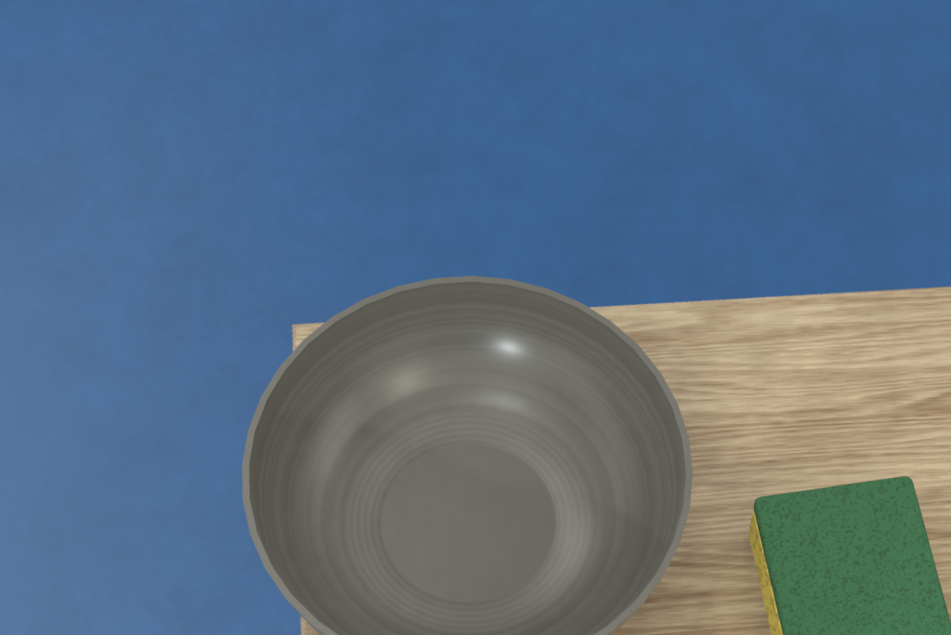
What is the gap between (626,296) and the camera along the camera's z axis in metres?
2.075

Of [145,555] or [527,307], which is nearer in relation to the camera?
[527,307]

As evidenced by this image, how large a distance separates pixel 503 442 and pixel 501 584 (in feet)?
0.231

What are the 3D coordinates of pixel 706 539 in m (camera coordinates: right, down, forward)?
(0.104, 0.099, 1.157)

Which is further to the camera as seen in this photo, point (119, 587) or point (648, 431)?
point (119, 587)

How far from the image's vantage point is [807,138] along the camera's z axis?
2.150 meters

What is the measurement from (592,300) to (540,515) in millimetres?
923

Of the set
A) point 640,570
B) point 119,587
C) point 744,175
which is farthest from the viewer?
point 744,175

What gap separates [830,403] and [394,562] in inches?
8.50

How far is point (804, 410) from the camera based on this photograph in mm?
1189

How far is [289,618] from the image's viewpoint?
76.21 inches

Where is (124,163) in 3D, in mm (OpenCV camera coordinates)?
(-292, -128, 2145)

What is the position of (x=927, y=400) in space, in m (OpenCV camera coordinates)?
(0.209, 0.038, 1.191)

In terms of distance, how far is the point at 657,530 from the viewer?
112.4 centimetres

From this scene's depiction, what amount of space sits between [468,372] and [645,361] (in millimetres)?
90

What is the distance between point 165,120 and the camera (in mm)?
2167

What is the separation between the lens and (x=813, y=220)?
6.921 feet

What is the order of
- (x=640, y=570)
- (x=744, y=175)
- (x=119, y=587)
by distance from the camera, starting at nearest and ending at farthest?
(x=640, y=570), (x=119, y=587), (x=744, y=175)

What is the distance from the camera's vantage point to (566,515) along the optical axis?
3.795 ft

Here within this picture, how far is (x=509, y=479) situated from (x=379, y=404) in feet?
0.225

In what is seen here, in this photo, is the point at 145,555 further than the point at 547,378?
Yes

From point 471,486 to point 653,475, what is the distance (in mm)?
85

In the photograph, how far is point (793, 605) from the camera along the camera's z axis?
110.2cm
